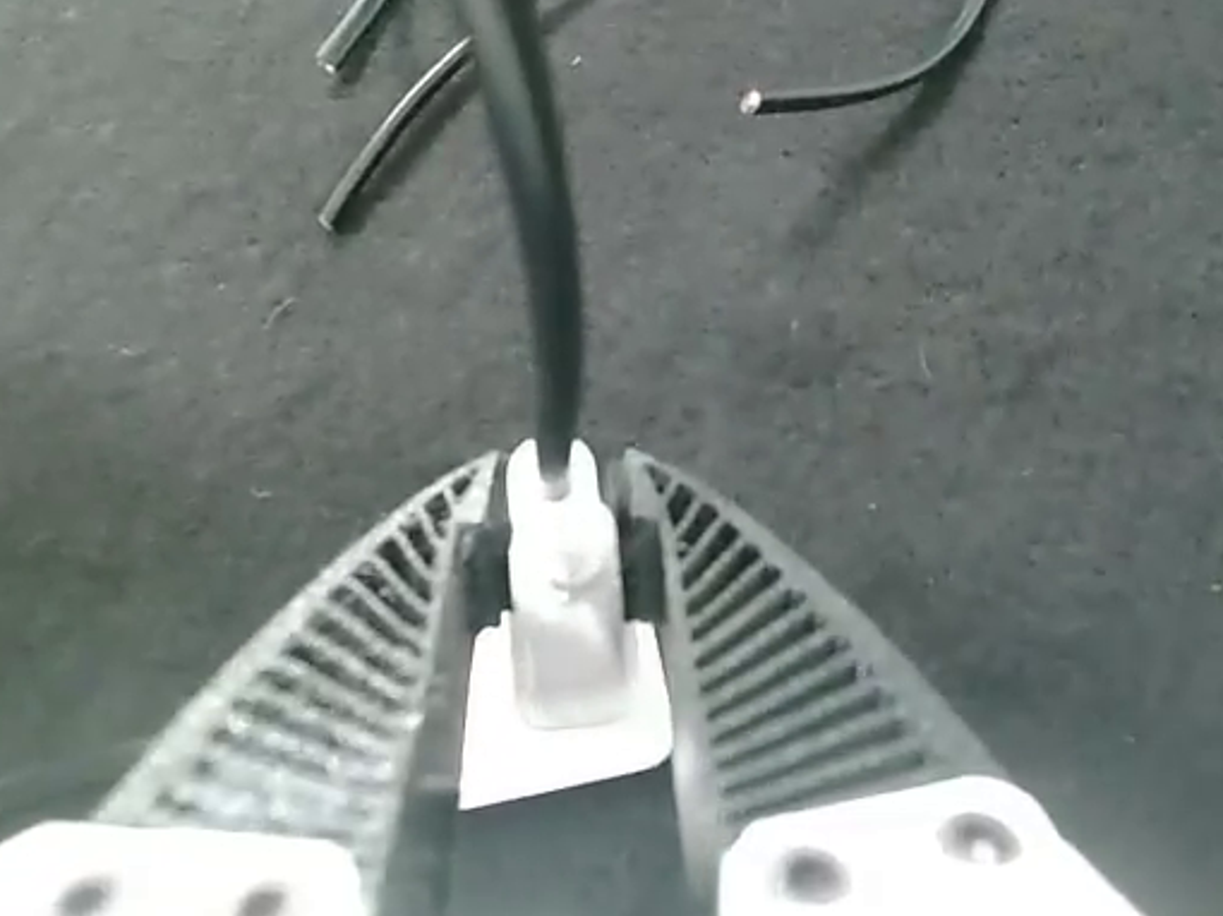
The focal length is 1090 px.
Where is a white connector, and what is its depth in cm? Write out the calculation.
Pixel: (564, 643)
Endpoints: (508, 589), (621, 579)
Span in the image = sqrt((621 - 508)**2 + (589 - 579)**2) = 113 px
Actual span ~ 1.2 cm
Distance = focal length * actual span / span in the image = 1090 * 1.2 / 113 = 11.6 cm
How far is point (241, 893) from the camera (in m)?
0.07
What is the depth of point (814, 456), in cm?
16.3
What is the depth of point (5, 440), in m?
0.19
